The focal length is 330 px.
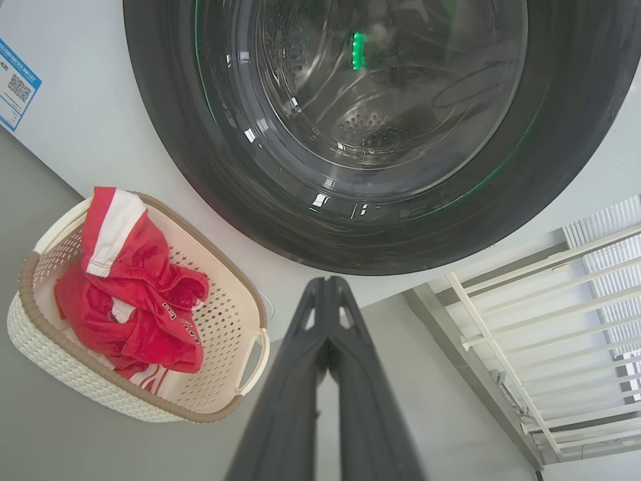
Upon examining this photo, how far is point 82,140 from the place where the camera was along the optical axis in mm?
458

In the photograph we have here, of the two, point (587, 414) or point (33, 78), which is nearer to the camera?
point (33, 78)

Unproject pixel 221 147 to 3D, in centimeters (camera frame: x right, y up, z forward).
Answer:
(-11.8, 11.1, 39.9)

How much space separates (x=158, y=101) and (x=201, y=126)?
0.052 m

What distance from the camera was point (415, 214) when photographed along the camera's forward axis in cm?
41.4

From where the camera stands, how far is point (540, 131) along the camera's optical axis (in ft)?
1.100

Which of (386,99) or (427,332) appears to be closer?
(386,99)

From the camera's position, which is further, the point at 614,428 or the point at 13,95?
the point at 614,428

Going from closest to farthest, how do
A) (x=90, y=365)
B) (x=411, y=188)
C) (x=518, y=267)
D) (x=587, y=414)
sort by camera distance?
(x=90, y=365)
(x=411, y=188)
(x=518, y=267)
(x=587, y=414)

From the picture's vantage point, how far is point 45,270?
1.235 feet

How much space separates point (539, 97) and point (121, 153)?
518 mm

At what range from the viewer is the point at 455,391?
1694 millimetres

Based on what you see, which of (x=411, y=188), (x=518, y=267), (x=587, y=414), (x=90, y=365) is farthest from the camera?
(x=587, y=414)

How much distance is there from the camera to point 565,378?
212.3 centimetres

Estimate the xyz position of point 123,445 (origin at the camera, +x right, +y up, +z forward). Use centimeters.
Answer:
(-27.1, -28.3, 42.9)

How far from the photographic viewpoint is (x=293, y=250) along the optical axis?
45.7 cm

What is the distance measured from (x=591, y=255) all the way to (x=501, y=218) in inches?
69.37

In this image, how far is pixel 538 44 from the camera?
30.3 centimetres

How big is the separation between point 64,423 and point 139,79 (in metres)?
0.428

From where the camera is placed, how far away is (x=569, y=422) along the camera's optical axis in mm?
2346

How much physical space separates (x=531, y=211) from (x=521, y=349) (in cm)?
211.1

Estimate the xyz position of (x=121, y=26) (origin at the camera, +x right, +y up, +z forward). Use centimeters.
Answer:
(-22.4, 24.2, 37.1)

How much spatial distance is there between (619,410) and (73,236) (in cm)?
338.9
